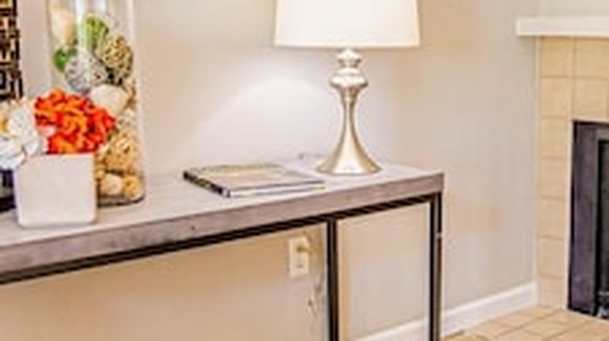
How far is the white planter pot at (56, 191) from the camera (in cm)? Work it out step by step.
Edge pixels: (14, 191), (97, 191)
Physical size ≈ 15.7 cm
Size in the image = 97 − 14 = 83 px
Focal length ≈ 980 px
Distance = focal length × physical size / size in the image = 980 × 15.7 / 83 = 185.4 cm
